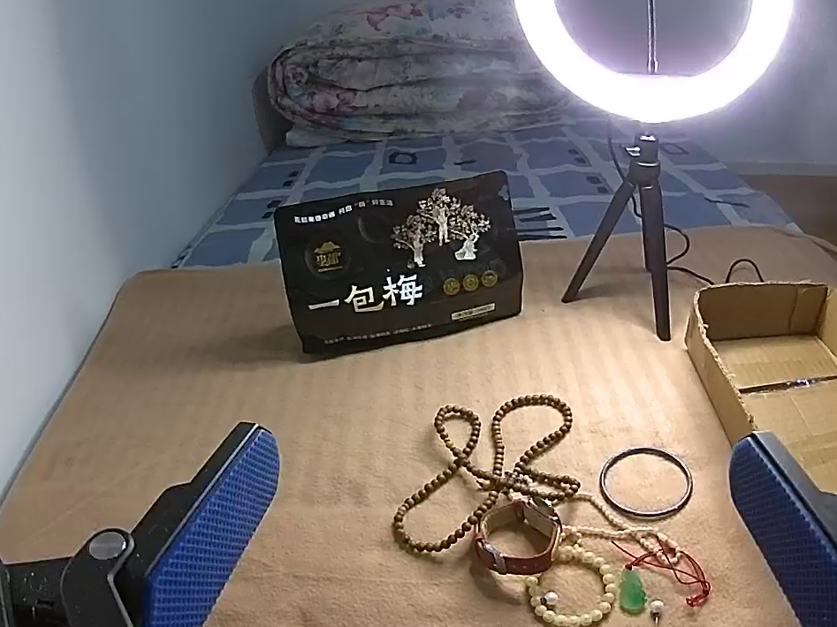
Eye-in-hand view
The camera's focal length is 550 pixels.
The cardboard box at (785,358) has a depth from the camera of 48 cm.
The estimated length of the black snack bag at (411,263) is 24 cm.
The real width of the black snack bag at (411,263) is roughly 15 cm.
Out of the black snack bag at (411,263) and the brown-strap watch at (524,510), closest to the camera is the brown-strap watch.
